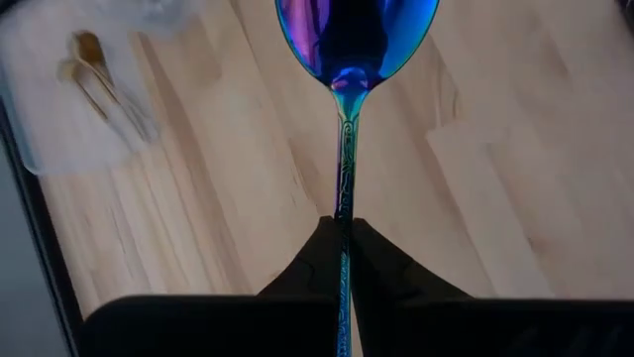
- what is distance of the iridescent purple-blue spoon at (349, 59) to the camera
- Approximately 8.8 cm.
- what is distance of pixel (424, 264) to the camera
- Approximately 33.2 cm.
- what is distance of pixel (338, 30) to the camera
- Approximately 8.4 cm.
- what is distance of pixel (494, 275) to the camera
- Approximately 31.5 cm.
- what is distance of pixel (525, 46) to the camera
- Approximately 30.5 cm.
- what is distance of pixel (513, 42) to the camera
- Approximately 30.8 cm.
